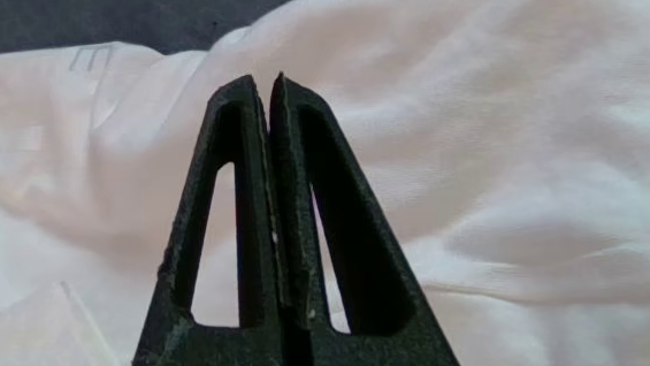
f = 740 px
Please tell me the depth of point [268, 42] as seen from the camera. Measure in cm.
about 20.3 centimeters
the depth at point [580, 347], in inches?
about 6.2 inches
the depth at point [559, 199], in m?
about 0.169 meters
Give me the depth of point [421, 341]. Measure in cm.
about 8.6 centimeters
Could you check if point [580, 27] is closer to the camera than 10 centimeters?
no
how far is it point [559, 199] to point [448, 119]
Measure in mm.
about 32 millimeters
